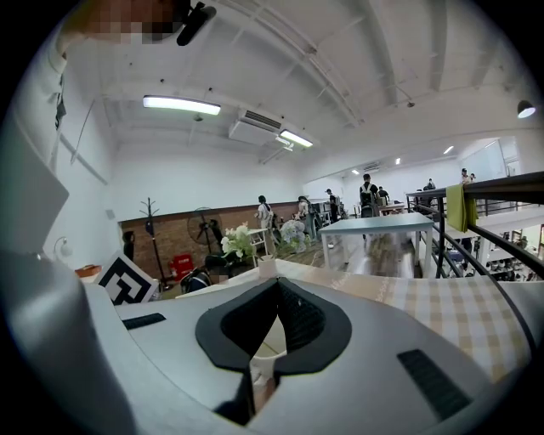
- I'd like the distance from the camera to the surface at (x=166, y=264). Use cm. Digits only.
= 212
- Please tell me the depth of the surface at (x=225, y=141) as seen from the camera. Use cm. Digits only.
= 293
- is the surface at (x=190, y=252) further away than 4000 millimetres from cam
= no
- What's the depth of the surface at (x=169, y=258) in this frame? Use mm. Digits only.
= 2184
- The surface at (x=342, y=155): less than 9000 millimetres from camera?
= yes
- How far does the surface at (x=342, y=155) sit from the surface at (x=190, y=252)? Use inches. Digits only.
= 201
